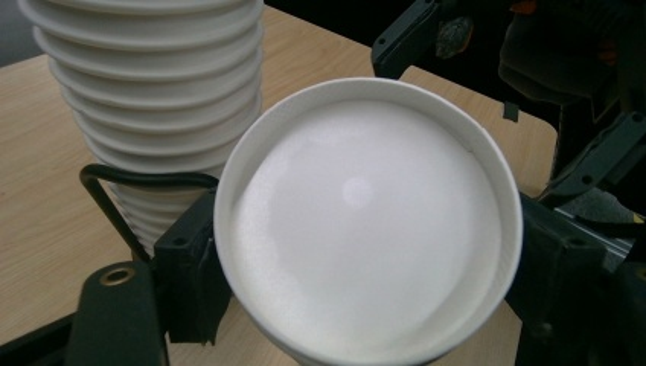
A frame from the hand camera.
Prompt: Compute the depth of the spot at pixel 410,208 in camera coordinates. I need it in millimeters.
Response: Close to 68 millimeters.

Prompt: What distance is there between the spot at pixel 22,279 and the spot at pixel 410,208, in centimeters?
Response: 29.1 centimeters or so.

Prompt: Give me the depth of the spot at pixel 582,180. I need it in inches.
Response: 4.5 inches from the camera.

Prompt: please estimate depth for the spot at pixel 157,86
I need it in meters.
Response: Somewhere near 0.122 meters.

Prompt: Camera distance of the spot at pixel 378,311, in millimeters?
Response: Roughly 65 millimeters from the viewpoint.

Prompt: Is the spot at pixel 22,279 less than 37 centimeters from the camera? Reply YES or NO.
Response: YES

